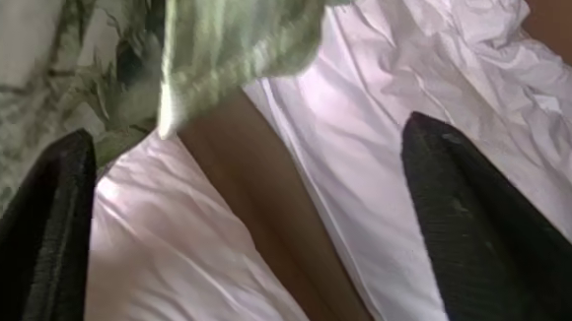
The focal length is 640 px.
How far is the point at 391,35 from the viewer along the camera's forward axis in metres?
1.45

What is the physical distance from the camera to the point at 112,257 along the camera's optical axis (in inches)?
28.91

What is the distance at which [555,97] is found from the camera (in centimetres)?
159.6

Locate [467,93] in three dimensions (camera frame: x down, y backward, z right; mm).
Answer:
(-148, -1469, 387)

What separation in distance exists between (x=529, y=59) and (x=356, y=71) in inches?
19.65

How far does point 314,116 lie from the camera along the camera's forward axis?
1.39 meters

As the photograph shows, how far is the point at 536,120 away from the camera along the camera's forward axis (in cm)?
145.7

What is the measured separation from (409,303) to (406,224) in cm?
17.4

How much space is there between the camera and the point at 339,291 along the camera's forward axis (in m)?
1.55

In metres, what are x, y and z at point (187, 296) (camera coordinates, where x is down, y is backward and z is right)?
(0.165, -0.761, -0.122)

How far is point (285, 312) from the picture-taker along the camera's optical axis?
84.2 cm

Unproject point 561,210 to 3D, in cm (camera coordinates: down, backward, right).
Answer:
(9.2, -125.7, 49.9)

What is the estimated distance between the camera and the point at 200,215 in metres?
0.86

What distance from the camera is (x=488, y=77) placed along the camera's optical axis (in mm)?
1556
